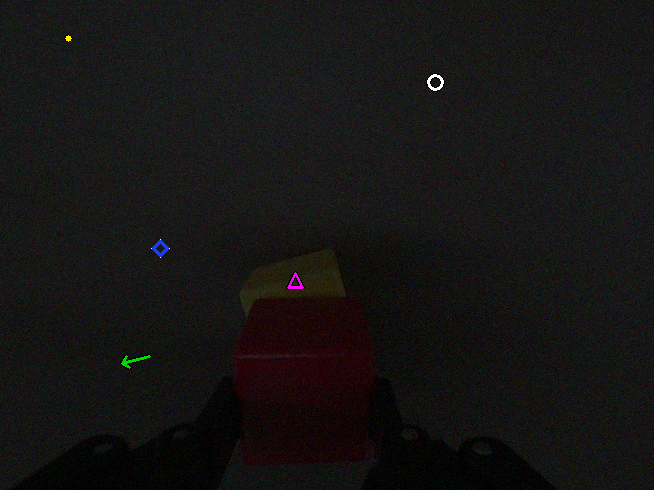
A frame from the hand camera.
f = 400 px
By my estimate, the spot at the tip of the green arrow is twenty-four centimetres from the camera.
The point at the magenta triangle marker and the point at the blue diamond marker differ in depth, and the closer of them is the point at the magenta triangle marker.
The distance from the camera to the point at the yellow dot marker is twenty-one centimetres.
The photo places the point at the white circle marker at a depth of twenty-two centimetres.
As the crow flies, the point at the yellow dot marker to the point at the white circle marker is twenty centimetres.
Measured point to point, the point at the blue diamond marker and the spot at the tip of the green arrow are eight centimetres apart.
